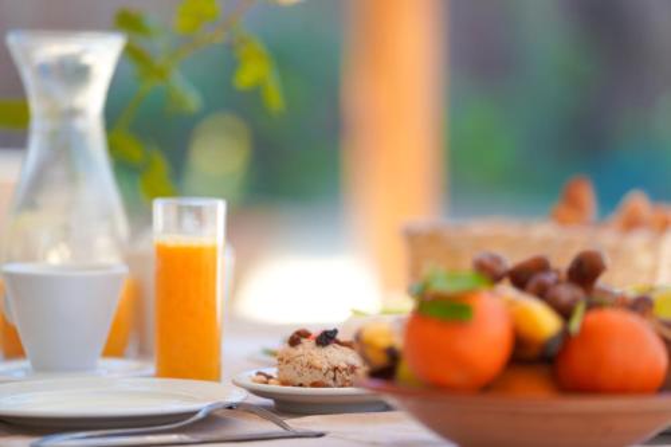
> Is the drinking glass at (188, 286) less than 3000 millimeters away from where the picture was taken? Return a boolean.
true
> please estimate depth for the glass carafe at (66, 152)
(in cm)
It's about 189.6 centimeters away.
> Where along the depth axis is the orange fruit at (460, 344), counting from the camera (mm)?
1236 millimeters.
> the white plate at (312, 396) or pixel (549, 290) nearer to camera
The nearer one is pixel (549, 290).
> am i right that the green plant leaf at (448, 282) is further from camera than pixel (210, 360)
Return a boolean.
false
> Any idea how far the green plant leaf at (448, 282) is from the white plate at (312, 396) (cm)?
It's about 30.3 centimeters.
